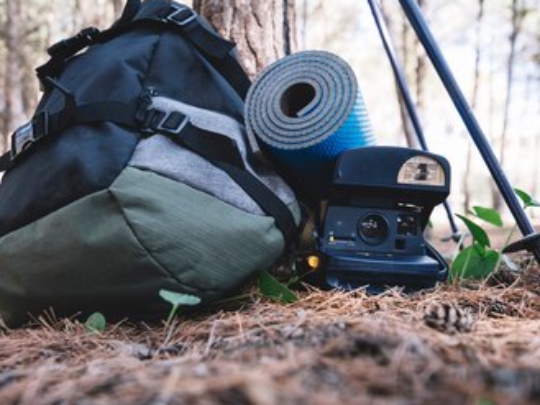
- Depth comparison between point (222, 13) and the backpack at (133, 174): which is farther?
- Point (222, 13).
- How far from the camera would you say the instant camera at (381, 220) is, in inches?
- 22.9in.
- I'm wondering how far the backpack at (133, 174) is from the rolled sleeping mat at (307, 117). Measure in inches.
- 7.2in.
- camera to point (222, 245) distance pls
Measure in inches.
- 20.4in.
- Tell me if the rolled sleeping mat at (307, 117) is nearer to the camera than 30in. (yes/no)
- Yes.
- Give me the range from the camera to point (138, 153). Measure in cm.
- 53.1cm.
